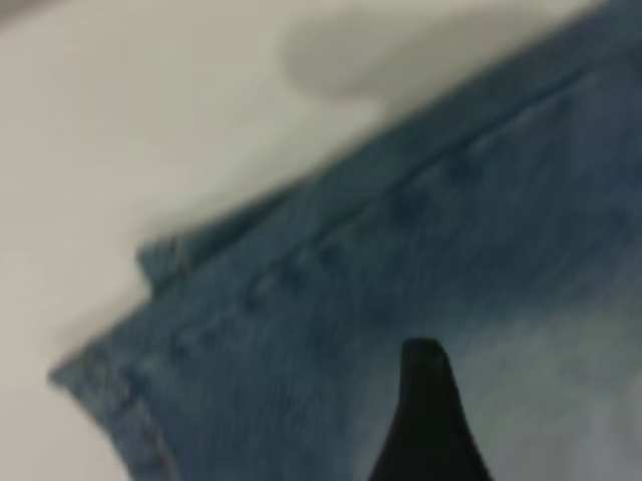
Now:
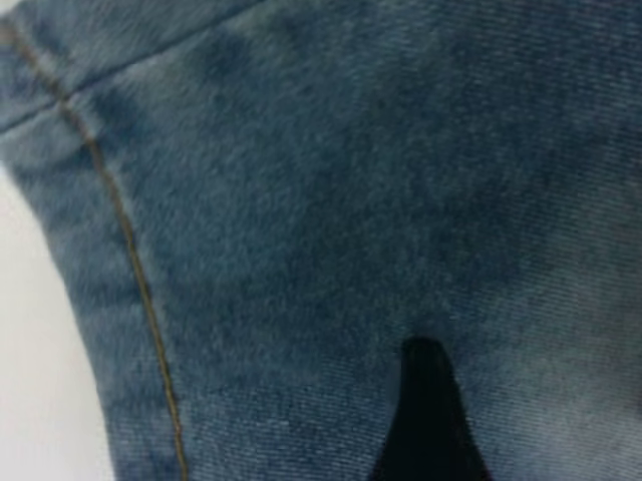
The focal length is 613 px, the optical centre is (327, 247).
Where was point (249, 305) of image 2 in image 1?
[220, 435]
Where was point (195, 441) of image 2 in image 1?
out of view
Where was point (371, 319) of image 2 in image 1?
[287, 440]
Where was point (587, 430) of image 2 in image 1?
out of view
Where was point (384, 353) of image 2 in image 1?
[295, 459]
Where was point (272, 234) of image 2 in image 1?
[231, 394]
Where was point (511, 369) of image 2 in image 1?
[362, 464]
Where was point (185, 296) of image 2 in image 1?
[185, 432]
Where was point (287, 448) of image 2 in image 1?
out of view
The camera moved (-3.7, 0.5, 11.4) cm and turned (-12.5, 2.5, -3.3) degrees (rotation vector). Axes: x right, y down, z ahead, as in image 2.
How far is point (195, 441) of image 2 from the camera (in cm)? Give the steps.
Match in image 1: out of view, so can't triangulate
Depth by eye ≈ 14.0 cm
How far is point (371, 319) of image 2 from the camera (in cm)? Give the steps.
Match in image 1: (287, 440)
Lens distortion: small
With the camera's turn undone = (287, 440) rotated by (12.5, -2.5, 3.3) degrees = (255, 298)
Disparity in x = 255 - 371 = -116 px
Pixels from centre = 255 - 327 = -72 px
Depth = (focal length * move right - pixels from centre * move ahead) / disparity = (613 * (-3.7) - (-72) * 11.4) / (-116) = (-2268.1 - (-820.8)) / (-116) = -1447.3 / (-116) = 12.5 cm
